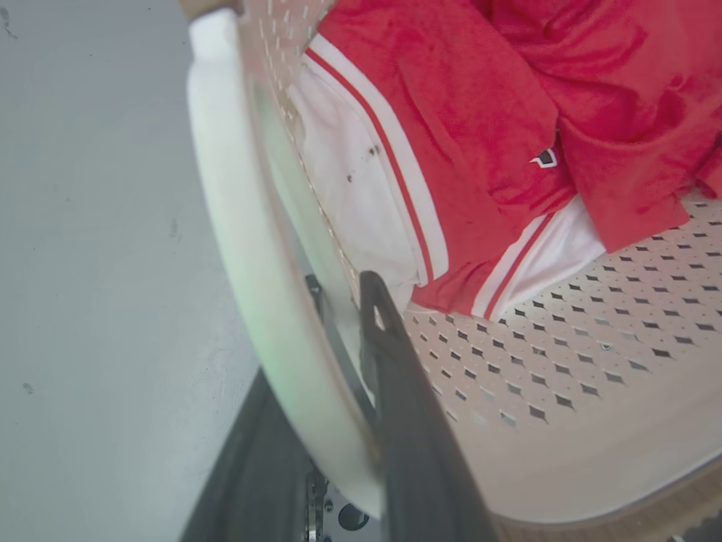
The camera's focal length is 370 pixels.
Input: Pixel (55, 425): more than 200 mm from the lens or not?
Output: Yes.
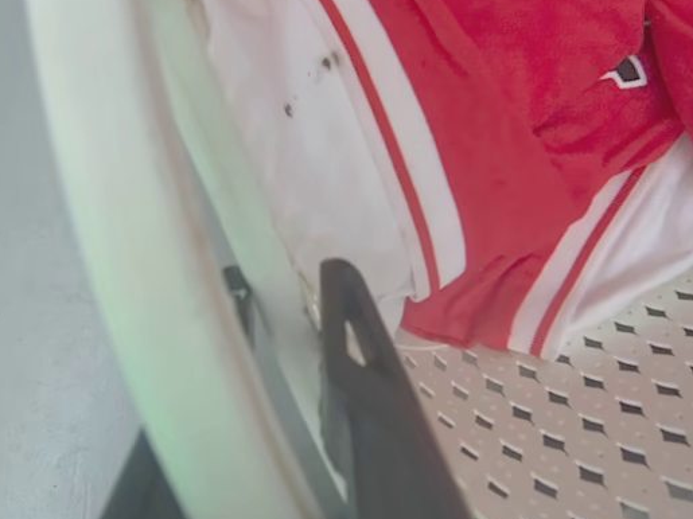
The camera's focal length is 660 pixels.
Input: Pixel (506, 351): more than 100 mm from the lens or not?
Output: Yes.
